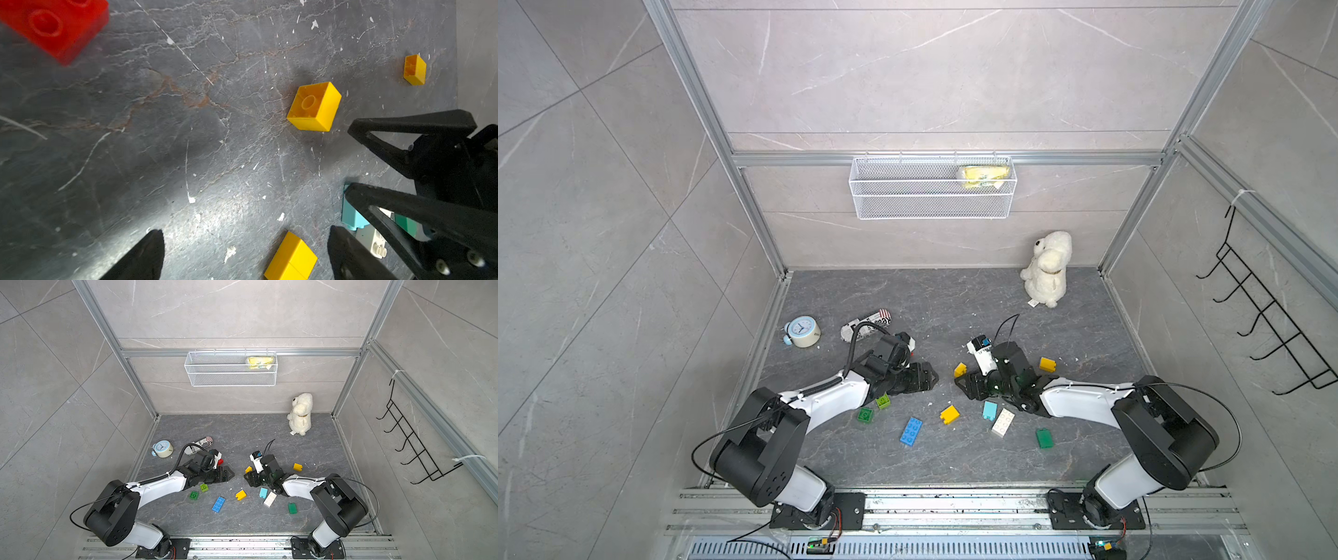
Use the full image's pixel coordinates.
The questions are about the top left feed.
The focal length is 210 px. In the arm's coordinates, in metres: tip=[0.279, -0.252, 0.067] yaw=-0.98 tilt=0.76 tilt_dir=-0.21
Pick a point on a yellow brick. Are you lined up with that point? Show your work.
Yellow brick: pixel (291, 268)
Where the gripper would land if lowered vertically: (204, 209)
Gap right in the image: about 0.068 m
Gap up in the image: about -0.054 m
Image right, in the arm's axes = (cos(yaw), sin(yaw)) = (cos(-0.98), sin(-0.98)) = (0.557, -0.830)
Image up, in the arm's axes = (-sin(yaw), cos(yaw)) = (0.830, 0.557)
Move = gap right * image right + gap up * image up = 0.068 * (0.557, -0.830) + (-0.054) * (0.830, 0.557) = (-0.007, -0.087) m
New position = tip + move = (0.279, -0.252) + (-0.007, -0.087) = (0.272, -0.339) m
Length of the move = sqrt((-0.007)^2 + (-0.087)^2) = 0.087 m
Lined up (within 0.02 m)? 0.087 >= 0.02, so no
